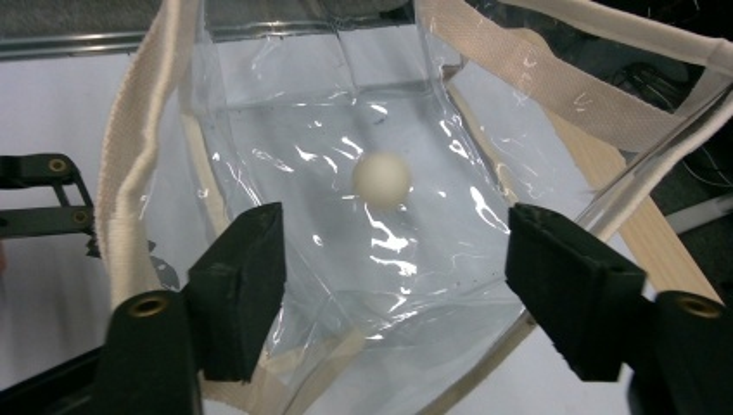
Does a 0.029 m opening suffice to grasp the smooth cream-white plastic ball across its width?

No

